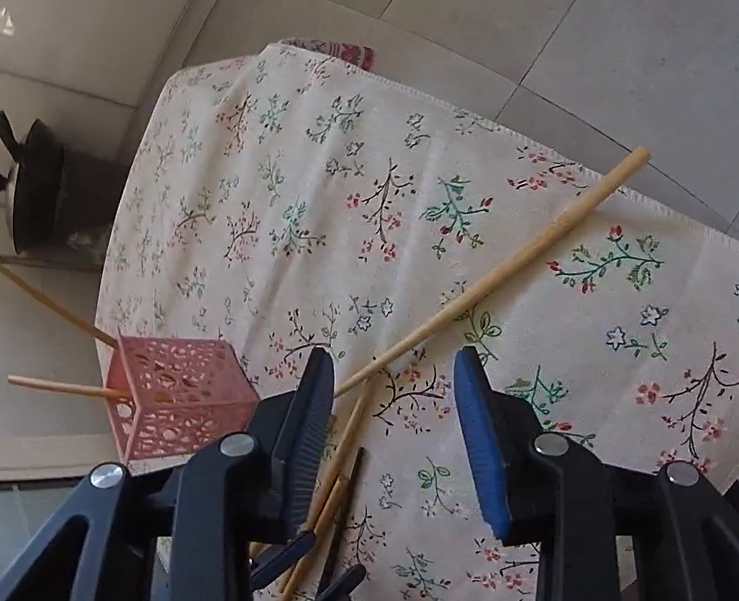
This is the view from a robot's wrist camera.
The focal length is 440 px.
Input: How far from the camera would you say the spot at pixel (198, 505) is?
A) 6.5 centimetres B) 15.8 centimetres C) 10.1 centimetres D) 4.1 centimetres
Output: A
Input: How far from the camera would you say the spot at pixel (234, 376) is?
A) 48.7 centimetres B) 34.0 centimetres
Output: B
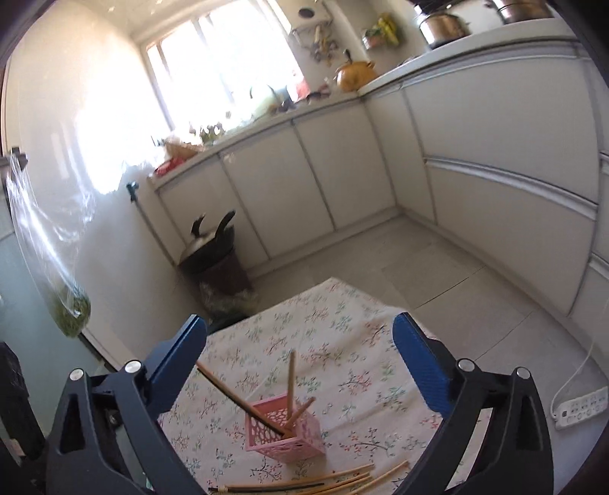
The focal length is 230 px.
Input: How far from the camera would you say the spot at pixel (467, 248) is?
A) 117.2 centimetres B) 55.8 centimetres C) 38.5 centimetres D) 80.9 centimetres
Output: D
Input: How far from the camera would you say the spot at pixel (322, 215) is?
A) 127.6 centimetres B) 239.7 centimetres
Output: A
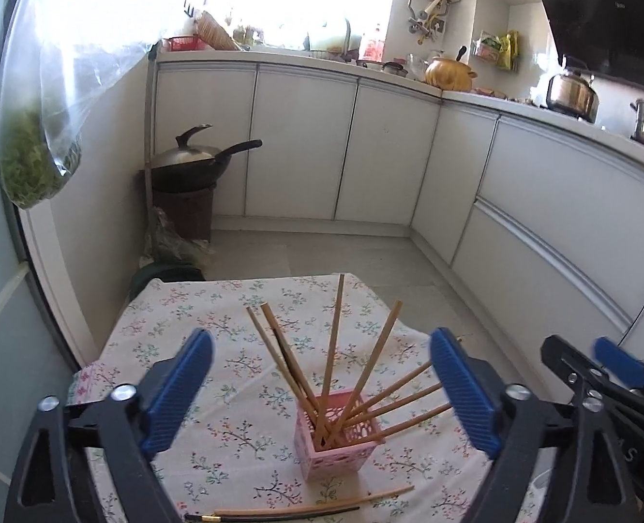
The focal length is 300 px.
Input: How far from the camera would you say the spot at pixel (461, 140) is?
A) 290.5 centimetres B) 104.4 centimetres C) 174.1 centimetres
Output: B
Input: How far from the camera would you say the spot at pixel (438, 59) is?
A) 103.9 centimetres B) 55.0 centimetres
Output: A
